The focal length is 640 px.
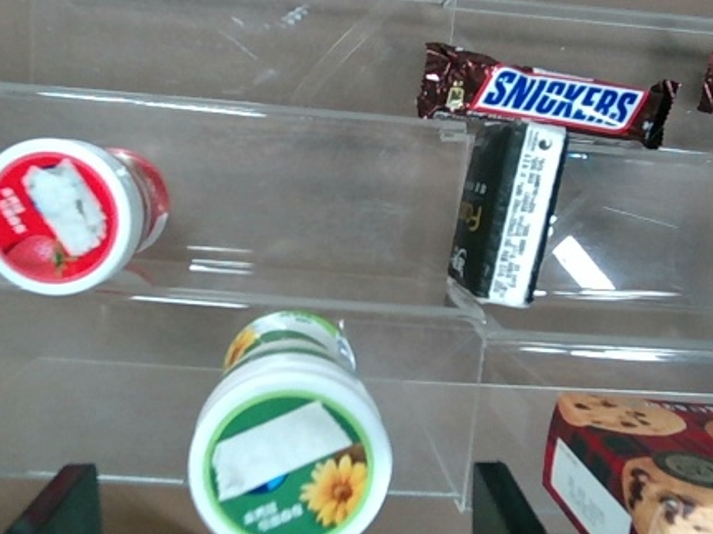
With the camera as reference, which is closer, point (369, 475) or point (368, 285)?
point (369, 475)

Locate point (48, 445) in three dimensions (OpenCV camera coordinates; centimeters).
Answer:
(-12.3, 7.1, 24.9)

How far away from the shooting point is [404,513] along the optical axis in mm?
429

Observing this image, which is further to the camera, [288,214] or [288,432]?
[288,214]

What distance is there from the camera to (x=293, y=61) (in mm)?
379

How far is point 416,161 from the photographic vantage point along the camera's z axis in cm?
39.3

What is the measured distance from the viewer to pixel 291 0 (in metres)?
0.374

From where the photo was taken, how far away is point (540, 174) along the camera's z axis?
0.259 metres

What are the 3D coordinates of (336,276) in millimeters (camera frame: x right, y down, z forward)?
(-13, 6, 399)

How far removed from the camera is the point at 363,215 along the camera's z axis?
15.53 inches

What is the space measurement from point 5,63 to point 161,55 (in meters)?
0.091

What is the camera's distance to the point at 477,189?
0.924 ft

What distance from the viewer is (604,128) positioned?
1.166 ft

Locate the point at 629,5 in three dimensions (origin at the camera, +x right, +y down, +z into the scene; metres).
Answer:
(0.168, -0.162, 0.395)

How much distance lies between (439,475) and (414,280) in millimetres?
152

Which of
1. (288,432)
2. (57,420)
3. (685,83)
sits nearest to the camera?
(288,432)

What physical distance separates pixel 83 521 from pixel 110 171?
0.407 ft

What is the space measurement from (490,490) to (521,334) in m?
0.150

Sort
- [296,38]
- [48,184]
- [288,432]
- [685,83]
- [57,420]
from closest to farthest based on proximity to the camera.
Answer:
[288,432] < [48,184] < [57,420] < [296,38] < [685,83]

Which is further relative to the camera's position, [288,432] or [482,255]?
[482,255]

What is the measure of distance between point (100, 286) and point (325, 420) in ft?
0.363

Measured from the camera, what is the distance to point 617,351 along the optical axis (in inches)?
10.52

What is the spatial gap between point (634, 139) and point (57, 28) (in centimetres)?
33.9
